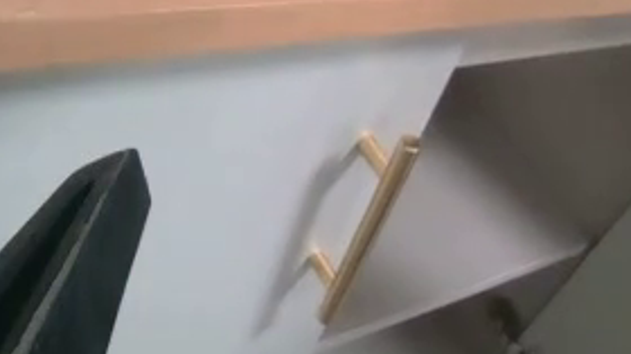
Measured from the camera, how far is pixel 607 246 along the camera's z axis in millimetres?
737

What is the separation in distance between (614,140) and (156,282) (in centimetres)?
52.4

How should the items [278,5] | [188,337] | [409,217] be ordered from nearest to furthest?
1. [278,5]
2. [188,337]
3. [409,217]

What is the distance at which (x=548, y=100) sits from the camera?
773mm

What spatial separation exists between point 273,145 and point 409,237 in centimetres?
39.4

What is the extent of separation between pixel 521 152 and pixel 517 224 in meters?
0.11

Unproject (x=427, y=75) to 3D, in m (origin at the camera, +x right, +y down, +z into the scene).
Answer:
(0.053, -0.047, 0.345)

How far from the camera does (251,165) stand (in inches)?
12.75

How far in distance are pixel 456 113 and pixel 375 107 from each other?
53.1cm

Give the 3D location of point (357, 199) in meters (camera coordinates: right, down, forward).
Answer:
(0.023, 0.012, 0.400)

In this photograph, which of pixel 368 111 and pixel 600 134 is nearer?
pixel 368 111

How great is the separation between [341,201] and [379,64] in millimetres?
98

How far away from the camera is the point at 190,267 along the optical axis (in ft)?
1.17

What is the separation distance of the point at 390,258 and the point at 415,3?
0.43 m

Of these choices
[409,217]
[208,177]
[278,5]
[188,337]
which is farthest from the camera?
[409,217]

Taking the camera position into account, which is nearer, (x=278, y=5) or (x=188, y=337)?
(x=278, y=5)

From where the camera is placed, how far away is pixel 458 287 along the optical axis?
26.36 inches

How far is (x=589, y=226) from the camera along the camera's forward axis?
0.76 m

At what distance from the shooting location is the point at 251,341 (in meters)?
0.46

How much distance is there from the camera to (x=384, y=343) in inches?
36.49

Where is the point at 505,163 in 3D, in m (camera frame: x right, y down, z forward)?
(0.214, -0.015, 0.817)

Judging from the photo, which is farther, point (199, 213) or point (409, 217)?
point (409, 217)

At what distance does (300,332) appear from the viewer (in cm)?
48.9
